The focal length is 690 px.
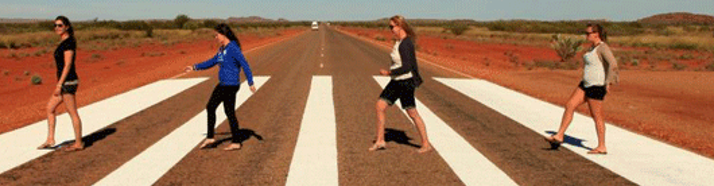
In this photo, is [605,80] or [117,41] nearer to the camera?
[605,80]

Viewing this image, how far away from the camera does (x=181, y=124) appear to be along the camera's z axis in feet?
30.8

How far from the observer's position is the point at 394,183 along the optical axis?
5825mm

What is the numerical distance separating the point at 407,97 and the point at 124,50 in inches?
1397

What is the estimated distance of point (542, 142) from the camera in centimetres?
824

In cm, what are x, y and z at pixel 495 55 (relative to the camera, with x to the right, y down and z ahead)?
(689, -187, 3524)

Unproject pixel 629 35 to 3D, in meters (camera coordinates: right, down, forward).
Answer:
(26.40, -5.59, 68.89)

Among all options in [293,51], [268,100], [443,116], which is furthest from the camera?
[293,51]

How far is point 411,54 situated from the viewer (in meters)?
6.94

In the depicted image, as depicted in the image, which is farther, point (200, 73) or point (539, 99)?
point (200, 73)

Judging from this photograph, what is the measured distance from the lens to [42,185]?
5638 millimetres

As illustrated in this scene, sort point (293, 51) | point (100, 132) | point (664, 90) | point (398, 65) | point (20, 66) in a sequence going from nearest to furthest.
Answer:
point (398, 65) < point (100, 132) < point (664, 90) < point (20, 66) < point (293, 51)

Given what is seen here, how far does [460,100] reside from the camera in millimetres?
12880

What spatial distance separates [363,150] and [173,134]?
259 centimetres

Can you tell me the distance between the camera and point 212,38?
6138cm

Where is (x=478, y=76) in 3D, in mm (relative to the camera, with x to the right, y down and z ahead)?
(3355, -473, 19424)

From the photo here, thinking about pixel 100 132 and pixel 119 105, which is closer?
pixel 100 132

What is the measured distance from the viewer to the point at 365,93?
13.8 metres

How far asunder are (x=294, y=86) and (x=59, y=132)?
698 centimetres

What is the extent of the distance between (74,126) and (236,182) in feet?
8.11

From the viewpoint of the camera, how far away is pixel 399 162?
22.3 ft

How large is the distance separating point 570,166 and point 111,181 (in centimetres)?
424

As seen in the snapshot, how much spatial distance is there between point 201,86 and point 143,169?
347 inches
